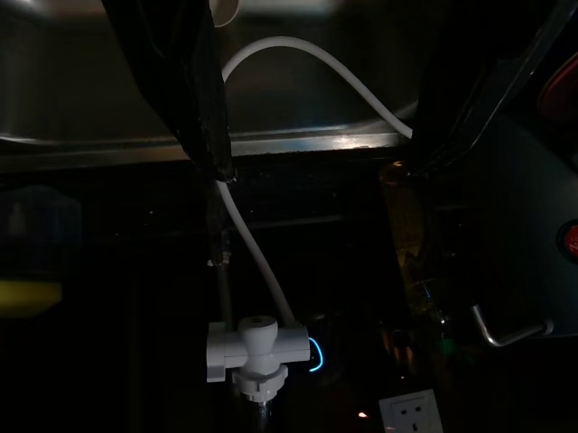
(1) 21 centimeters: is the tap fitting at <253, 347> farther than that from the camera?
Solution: yep
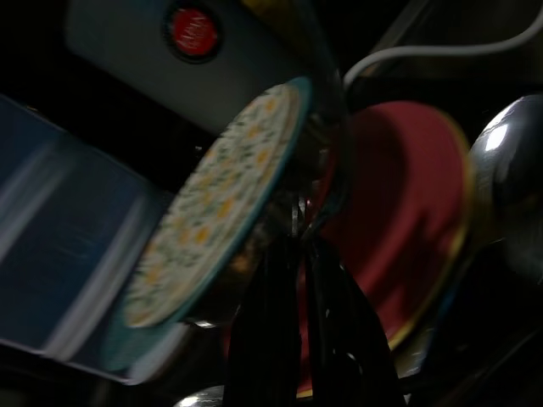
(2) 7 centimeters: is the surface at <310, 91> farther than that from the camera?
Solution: yep
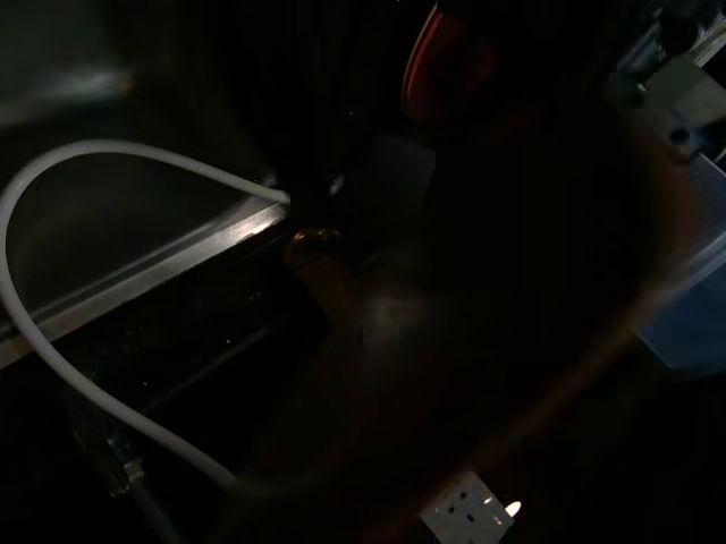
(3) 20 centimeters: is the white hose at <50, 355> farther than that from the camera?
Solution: yep
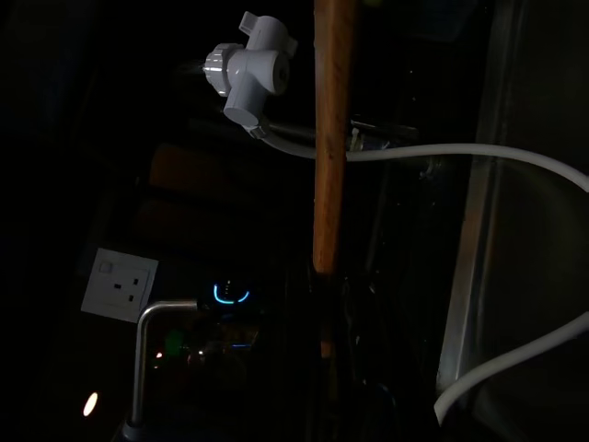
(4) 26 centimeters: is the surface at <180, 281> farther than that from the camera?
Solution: yep
